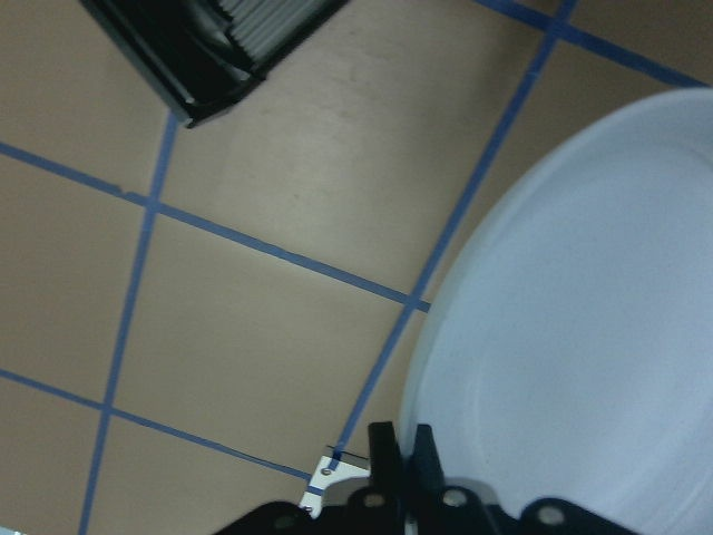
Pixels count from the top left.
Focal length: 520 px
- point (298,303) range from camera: 469 millimetres
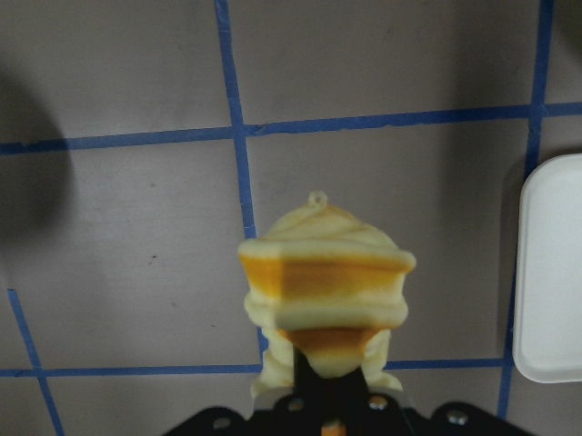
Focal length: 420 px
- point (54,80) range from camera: 345 millimetres
